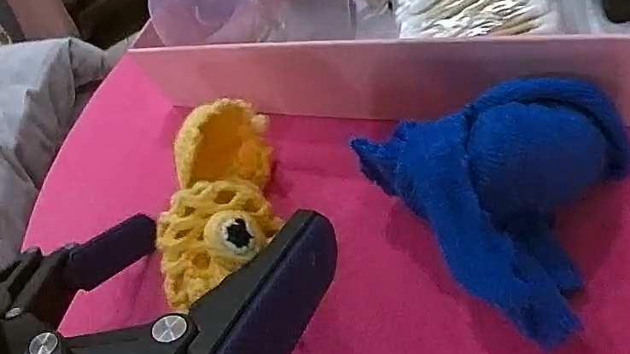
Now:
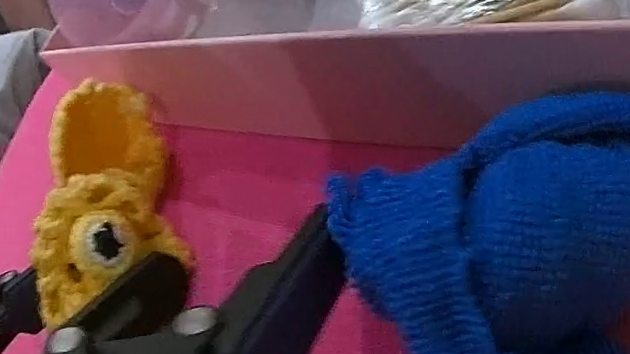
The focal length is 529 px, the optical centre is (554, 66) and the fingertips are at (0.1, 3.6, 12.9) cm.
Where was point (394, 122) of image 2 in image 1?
[418, 104]
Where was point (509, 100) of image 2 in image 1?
[493, 83]
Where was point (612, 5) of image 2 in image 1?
[564, 29]
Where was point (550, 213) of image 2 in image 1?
[516, 141]
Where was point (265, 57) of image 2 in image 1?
[333, 57]
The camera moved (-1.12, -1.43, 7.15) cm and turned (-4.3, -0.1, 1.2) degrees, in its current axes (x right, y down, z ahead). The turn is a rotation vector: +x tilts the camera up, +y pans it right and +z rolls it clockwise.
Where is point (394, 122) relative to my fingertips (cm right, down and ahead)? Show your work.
Match in image 1: (418, 104)
Lens distortion: small
With the camera's turn undone = (418, 104) rotated by (4.3, 0.1, -1.2) degrees = (420, 67)
Parallax in y = 67 - 122 = -55 px
Pixels from centre = 67 - 66 = 1 px
Depth = (focal length × move down - pixels from centre × move ahead) / parallax = (529 × (-1.43) - 1 × 7.15) / (-55) = (-756.47 - 7.15) / (-55) = -763.62 / (-55) = 13.9 cm
Right of the camera = (x - centre x) × depth / focal length = (394 - 554) × 13.9 / 529 = -4.2 cm
Down from the camera = (y - centre y) × depth / focal length = (122 - 66) × 13.9 / 529 = 1.5 cm
From the fingertips = (right, down, depth) - fingertips = (-4.2, 1.5, 13.9) - (0.1, 3.6, 12.9) = (-4.3, -2.1, 1.0) cm
Would closing now pinch that exact spot? maybe
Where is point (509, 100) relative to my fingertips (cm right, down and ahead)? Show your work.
Match in image 1: (493, 83)
Lens distortion: small
With the camera's turn undone = (493, 83) rotated by (4.3, 0.1, -1.2) degrees = (494, 45)
Parallax in y = 45 - 100 = -55 px
Pixels from centre = 45 - 66 = -21 px
Depth = (focal length × move down - pixels from centre × move ahead) / parallax = (529 × (-1.43) - (-21) × 7.15) / (-55) = (-756.47 - (-150.15)) / (-55) = -606.32 / (-55) = 11.0 cm
Right of the camera = (x - centre x) × depth / focal length = (509 - 554) × 11.0 / 529 = -0.9 cm
Down from the camera = (y - centre y) × depth / focal length = (100 - 66) × 11.0 / 529 = 0.7 cm
From the fingertips = (right, down, depth) - fingertips = (-0.9, 0.7, 11.0) - (0.1, 3.6, 12.9) = (-1.0, -2.9, -1.9) cm
Would closing now pinch that exact spot? no
